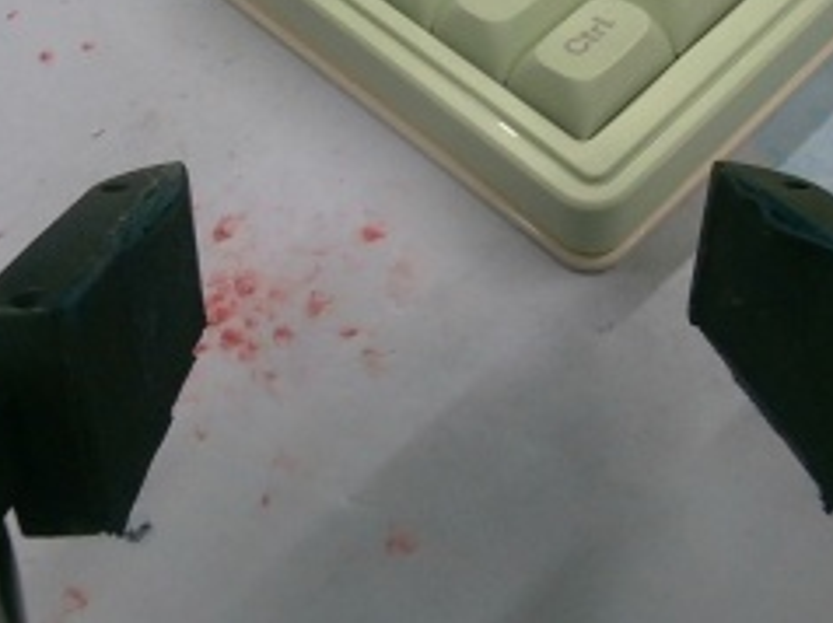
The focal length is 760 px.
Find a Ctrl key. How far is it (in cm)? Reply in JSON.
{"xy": [596, 61], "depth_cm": 12.0}
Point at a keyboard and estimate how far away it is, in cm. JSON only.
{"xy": [572, 1], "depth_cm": 13.0}
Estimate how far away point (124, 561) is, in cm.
13.0
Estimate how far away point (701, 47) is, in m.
0.126
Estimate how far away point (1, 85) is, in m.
0.195
